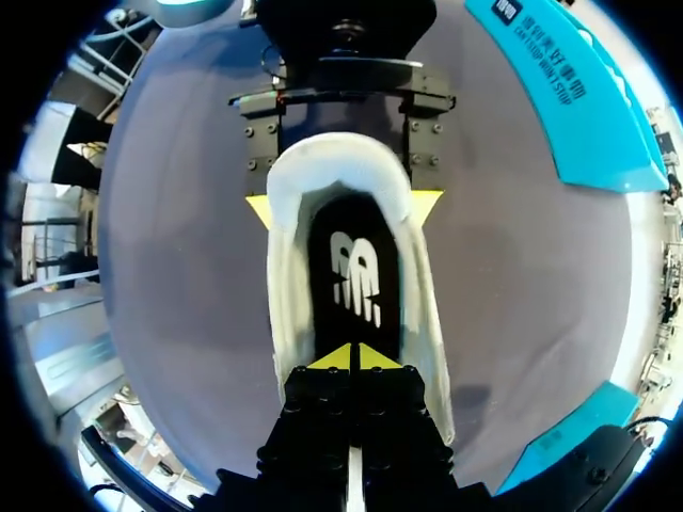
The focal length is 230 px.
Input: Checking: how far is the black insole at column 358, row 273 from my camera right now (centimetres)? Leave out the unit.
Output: 13.4
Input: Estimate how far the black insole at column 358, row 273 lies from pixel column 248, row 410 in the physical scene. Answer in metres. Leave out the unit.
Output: 0.196
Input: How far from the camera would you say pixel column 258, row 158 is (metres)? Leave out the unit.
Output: 0.108
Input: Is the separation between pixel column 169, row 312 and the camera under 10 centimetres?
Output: no
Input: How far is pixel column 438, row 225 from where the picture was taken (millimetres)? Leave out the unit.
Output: 172
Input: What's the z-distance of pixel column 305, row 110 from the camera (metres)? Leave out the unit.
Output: 0.163
